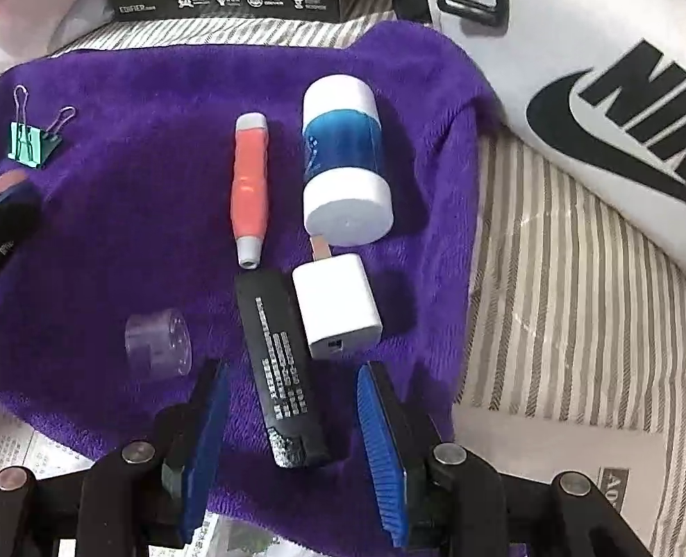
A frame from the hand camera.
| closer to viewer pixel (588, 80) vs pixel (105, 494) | pixel (105, 494) |
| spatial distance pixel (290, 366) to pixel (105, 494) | 9.3 centimetres |
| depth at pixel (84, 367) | 16.1 centimetres |
